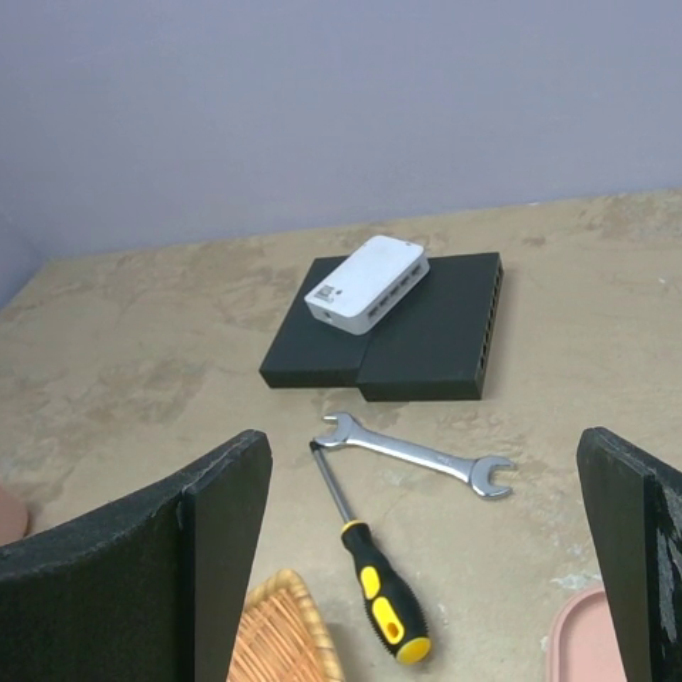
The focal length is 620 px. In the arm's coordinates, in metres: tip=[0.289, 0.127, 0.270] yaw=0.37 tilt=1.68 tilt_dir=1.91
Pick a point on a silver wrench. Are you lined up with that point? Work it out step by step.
Silver wrench: at (468, 469)
Where the gripper would land if lowered straight down: below the image
Gap right in the image ≈ -0.037 m
Gap up in the image ≈ 0.186 m
Image right, in the arm's axes = (cos(yaw), sin(yaw)) = (cos(0.37), sin(0.37)) = (0.932, 0.362)
Image up, in the arm's axes = (-sin(yaw), cos(yaw)) = (-0.362, 0.932)
Move = gap right × image right + gap up × image up = -0.037 × (0.932, 0.362) + 0.186 × (-0.362, 0.932) = (-0.102, 0.160) m
New position = tip + move = (0.289, 0.127) + (-0.102, 0.160) = (0.187, 0.287) m
Length of the move = √((-0.102)² + 0.160²) = 0.190 m
Lined up (within 0.02 m)? 0.190 ≥ 0.02, so no
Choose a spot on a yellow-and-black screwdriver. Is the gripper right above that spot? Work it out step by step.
Yellow-and-black screwdriver: at (392, 607)
Where the gripper would land if lowered straight down: below the image
Gap right in the image ≈ -0.083 m
Gap up in the image ≈ 0.080 m
Image right, in the arm's axes = (cos(yaw), sin(yaw)) = (cos(0.37), sin(0.37)) = (0.932, 0.362)
Image up, in the arm's axes = (-sin(yaw), cos(yaw)) = (-0.362, 0.932)
Move = gap right × image right + gap up × image up = -0.083 × (0.932, 0.362) + 0.080 × (-0.362, 0.932) = (-0.106, 0.045) m
New position = tip + move = (0.289, 0.127) + (-0.106, 0.045) = (0.183, 0.172) m
Length of the move = √((-0.106)² + 0.045²) = 0.115 m
Lined up (within 0.02 m)? 0.115 ≥ 0.02, so no
